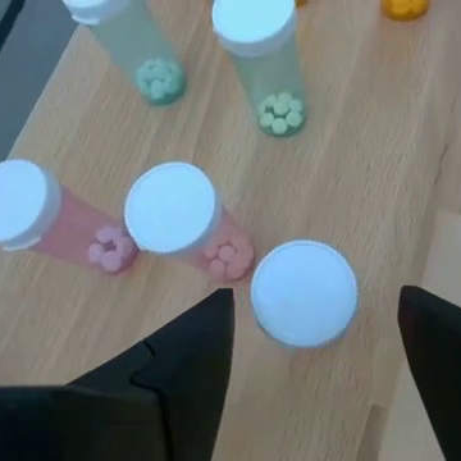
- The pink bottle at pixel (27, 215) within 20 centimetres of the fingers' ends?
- yes
